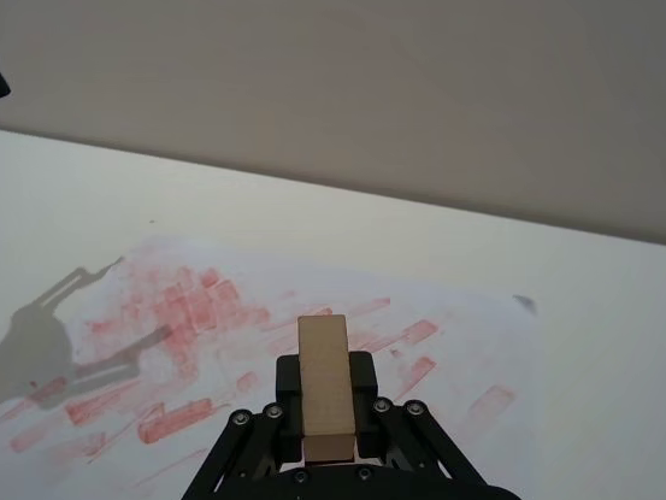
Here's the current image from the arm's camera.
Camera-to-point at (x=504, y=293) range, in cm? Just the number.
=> 31.3
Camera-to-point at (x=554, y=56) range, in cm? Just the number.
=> 28.3
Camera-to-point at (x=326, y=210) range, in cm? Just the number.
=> 38.5
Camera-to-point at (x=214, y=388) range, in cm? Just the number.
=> 27.3
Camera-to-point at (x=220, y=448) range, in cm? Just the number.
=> 13.0
